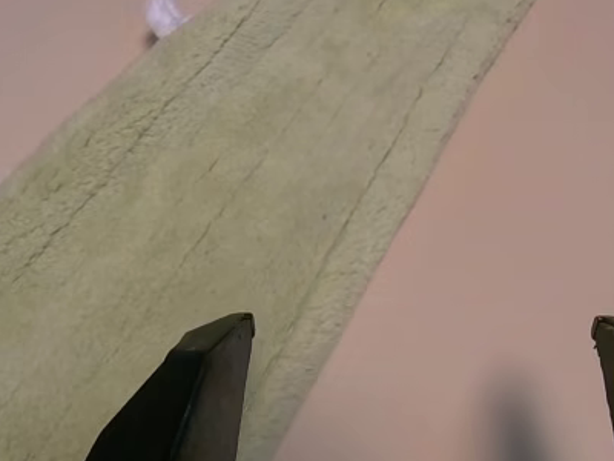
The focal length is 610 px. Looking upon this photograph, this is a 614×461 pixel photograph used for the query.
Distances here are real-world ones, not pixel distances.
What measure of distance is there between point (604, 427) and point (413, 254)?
2.67 inches

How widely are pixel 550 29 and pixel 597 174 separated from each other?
0.272 ft

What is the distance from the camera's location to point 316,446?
0.138 metres

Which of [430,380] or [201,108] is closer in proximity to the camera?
[430,380]

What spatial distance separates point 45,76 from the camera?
0.227m

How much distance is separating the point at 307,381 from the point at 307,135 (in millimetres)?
86

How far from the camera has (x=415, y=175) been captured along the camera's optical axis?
190 mm

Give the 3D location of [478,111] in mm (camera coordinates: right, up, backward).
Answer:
(60, 42, -213)

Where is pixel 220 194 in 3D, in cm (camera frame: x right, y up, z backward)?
(-2.5, 1.0, -18.5)

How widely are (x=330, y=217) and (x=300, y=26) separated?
92 mm

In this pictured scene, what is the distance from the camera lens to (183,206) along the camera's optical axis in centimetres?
18.2

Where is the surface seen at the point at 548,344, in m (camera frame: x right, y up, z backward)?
(0.064, -0.030, -0.154)

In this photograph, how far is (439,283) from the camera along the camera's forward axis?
0.549 feet

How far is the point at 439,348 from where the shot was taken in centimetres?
15.4

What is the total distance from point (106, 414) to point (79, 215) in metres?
0.061

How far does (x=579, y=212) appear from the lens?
184 millimetres

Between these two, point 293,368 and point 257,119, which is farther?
point 257,119

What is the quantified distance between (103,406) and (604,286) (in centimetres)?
13.6

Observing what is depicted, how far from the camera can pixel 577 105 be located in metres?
0.216

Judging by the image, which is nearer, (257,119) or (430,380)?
(430,380)

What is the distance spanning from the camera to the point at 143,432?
8.1 cm
